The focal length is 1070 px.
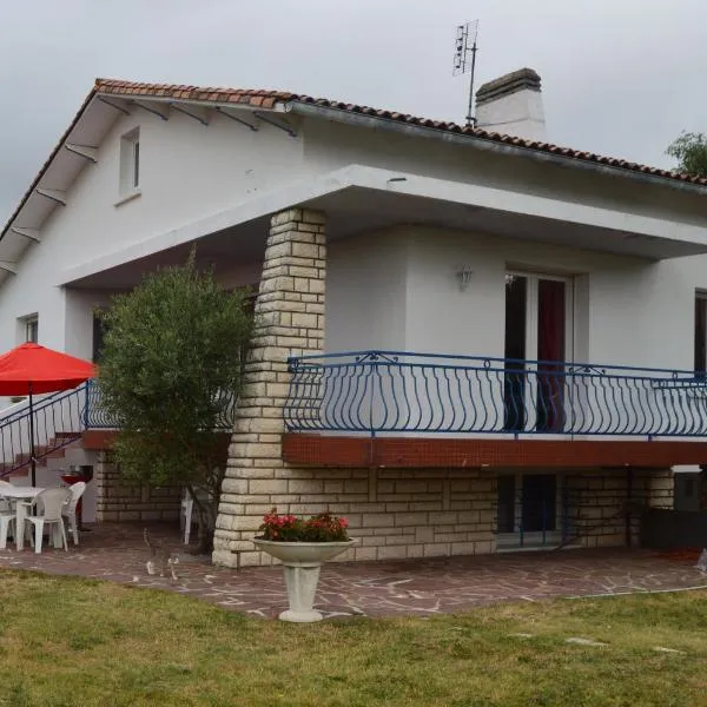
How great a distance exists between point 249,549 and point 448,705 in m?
5.45

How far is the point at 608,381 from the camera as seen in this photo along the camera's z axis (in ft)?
46.7

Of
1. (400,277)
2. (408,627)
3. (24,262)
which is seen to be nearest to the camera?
(408,627)

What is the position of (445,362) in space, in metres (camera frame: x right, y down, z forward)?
(1.12, 0.11, 12.98)

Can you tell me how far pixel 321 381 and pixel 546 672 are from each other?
18.4 ft

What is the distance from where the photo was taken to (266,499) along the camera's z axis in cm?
1170

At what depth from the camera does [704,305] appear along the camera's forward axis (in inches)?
669

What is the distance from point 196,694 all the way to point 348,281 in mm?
7765

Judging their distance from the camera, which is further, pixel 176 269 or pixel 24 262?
pixel 24 262

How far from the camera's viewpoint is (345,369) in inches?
517

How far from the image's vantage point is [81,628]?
8.24 metres

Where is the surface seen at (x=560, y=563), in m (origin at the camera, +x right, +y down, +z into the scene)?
(2.44, 2.49, 12.70)

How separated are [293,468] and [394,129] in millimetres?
3992

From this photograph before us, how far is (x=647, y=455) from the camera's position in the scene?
1307 centimetres

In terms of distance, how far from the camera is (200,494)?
46.6ft

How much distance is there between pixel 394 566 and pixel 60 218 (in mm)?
10179

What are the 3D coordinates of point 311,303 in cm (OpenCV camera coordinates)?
(-47, -57, 1220)

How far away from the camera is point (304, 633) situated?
8.18 metres

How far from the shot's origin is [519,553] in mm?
13859

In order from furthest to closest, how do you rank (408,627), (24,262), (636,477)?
1. (24,262)
2. (636,477)
3. (408,627)

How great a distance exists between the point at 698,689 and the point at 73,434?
1256 cm

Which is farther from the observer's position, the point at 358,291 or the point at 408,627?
the point at 358,291

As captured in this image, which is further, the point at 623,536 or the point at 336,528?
the point at 623,536
